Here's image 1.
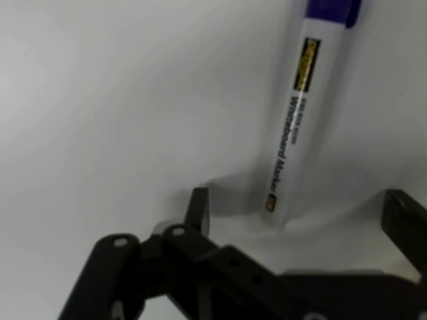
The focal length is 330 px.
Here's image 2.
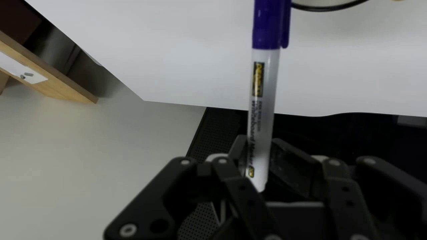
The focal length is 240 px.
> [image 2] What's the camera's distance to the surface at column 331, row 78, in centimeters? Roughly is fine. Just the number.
36
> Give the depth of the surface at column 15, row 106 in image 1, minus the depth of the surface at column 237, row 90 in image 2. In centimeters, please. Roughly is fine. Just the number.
-33
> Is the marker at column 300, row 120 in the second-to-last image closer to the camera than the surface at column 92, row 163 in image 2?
yes
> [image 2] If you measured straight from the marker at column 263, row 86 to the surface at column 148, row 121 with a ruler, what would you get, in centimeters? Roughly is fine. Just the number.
113
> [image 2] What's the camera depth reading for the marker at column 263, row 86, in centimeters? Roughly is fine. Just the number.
13
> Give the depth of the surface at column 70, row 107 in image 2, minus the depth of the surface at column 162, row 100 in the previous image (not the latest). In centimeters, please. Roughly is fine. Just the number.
117
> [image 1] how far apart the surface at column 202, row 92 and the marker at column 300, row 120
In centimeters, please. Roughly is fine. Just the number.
4
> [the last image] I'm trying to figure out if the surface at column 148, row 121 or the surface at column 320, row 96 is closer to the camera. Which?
surface at column 320, row 96
